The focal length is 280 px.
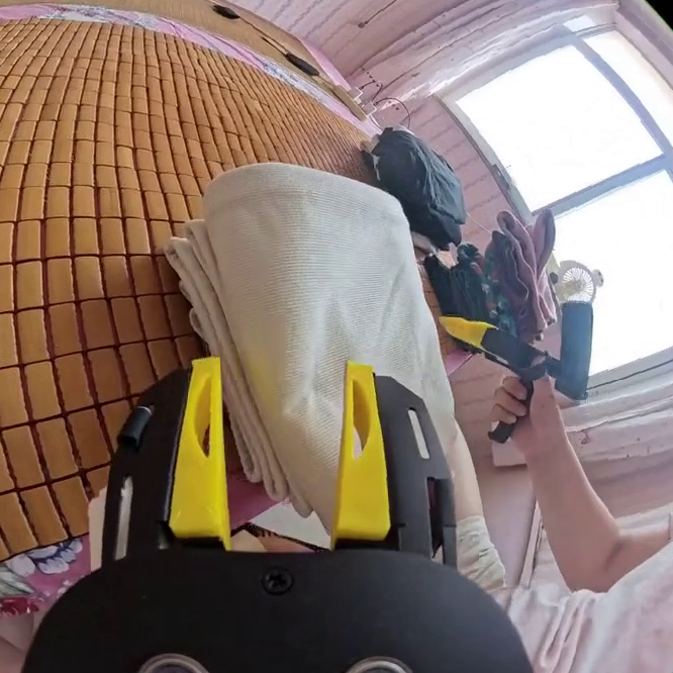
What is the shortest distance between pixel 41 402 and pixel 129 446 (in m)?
0.14

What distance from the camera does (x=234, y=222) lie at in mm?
174

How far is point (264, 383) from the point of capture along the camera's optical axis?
0.17m

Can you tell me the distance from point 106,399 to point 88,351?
0.124 ft

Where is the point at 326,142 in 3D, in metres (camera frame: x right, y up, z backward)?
(-0.007, 0.466, -0.603)

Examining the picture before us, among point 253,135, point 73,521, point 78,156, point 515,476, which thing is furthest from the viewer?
point 515,476

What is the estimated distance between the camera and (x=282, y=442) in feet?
0.55

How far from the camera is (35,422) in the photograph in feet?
0.35

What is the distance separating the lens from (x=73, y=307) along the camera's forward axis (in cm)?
14.7

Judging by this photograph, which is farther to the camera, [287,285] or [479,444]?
[479,444]

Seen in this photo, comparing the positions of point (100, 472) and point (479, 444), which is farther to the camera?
point (479, 444)

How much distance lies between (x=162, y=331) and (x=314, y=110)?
782mm

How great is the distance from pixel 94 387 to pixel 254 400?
0.12 meters

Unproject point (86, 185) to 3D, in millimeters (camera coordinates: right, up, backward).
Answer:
(-221, 148, -174)

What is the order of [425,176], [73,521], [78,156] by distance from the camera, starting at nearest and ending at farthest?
[73,521] < [78,156] < [425,176]

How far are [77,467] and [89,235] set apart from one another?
182 millimetres

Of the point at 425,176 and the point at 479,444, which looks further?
the point at 479,444

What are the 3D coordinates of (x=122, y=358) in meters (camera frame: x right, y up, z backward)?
(-0.154, -0.014, -0.168)

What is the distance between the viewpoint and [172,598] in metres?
0.03

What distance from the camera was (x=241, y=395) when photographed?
0.18 metres

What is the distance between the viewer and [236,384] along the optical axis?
0.613 ft

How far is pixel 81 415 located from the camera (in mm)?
132

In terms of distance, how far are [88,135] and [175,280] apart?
0.21 m
